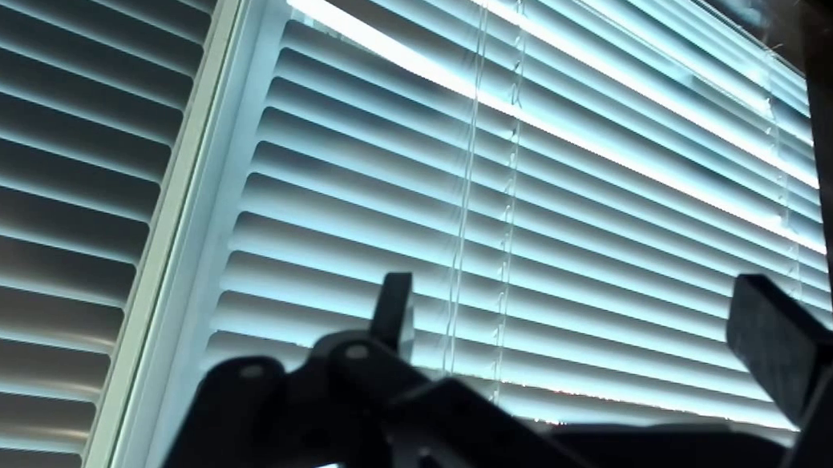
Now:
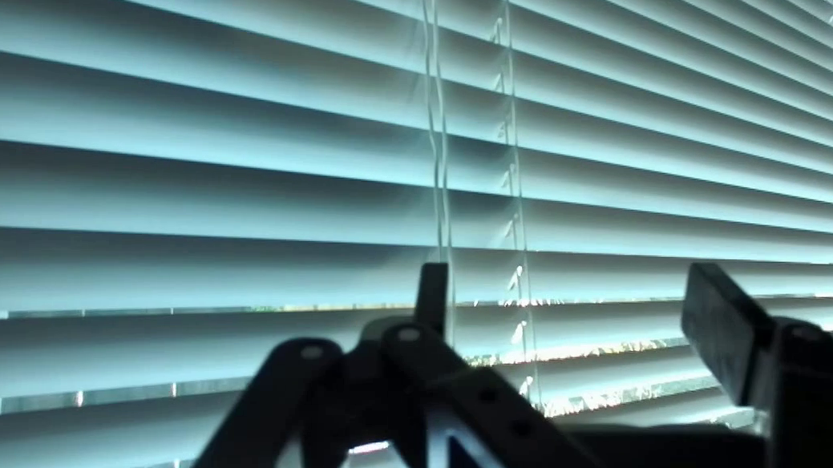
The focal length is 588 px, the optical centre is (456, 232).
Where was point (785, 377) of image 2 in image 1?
on the gripper
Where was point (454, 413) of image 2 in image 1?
on the gripper
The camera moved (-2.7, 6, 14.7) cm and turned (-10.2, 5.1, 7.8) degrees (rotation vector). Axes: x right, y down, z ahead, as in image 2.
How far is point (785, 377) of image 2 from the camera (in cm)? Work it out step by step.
Same point in image 1: it moves with the camera, so can't triangulate
Depth by eye ≈ 9.8 cm
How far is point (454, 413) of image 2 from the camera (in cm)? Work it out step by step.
Same point in image 1: it moves with the camera, so can't triangulate
Depth by eye ≈ 9.1 cm
